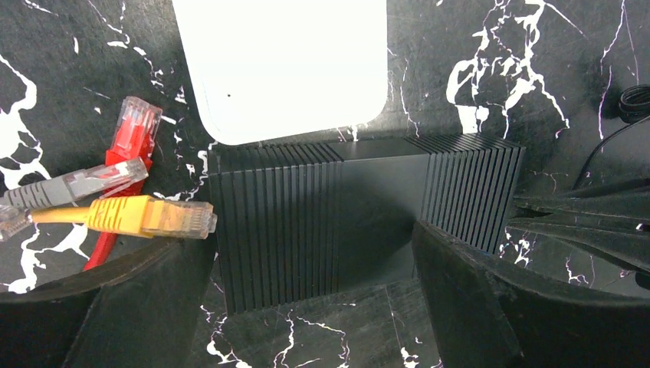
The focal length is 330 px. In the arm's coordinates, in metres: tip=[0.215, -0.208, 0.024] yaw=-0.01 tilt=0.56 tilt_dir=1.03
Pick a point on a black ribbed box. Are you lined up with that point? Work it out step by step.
Black ribbed box: at (321, 203)
Spot straight below the gripper: (313, 226)
Gap right in the image ~ 0.000 m
Gap up in the image ~ 0.017 m
Image right, in the arm's axes = (cos(yaw), sin(yaw)) = (cos(-0.01), sin(-0.01)) = (1.000, -0.010)
Image up, in the arm's axes = (-sin(yaw), cos(yaw)) = (0.010, 1.000)
Move = gap right * image right + gap up * image up = 0.000 * (1.000, -0.010) + 0.017 * (0.010, 1.000) = (0.000, 0.017) m
Target = tip + move = (0.215, -0.208) + (0.000, 0.017) = (0.215, -0.191) m
Length of the move = sqrt(0.000**2 + 0.017**2) = 0.017 m
Lined up (within 0.02 m)? 0.017 < 0.02, so yes
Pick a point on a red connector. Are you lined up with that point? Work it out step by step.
Red connector: at (139, 120)
Spot straight below the gripper: (313, 226)
Gap right in the image ~ -0.063 m
Gap up in the image ~ 0.051 m
Image right, in the arm's axes = (cos(yaw), sin(yaw)) = (cos(-0.01), sin(-0.01)) = (1.000, -0.010)
Image up, in the arm's axes = (-sin(yaw), cos(yaw)) = (0.010, 1.000)
Move = gap right * image right + gap up * image up = -0.063 * (1.000, -0.010) + 0.051 * (0.010, 1.000) = (-0.062, 0.052) m
Target = tip + move = (0.215, -0.208) + (-0.062, 0.052) = (0.153, -0.156) m
Length of the move = sqrt((-0.062)**2 + 0.052**2) = 0.081 m
Lined up (within 0.02 m)? 0.081 >= 0.02, so no
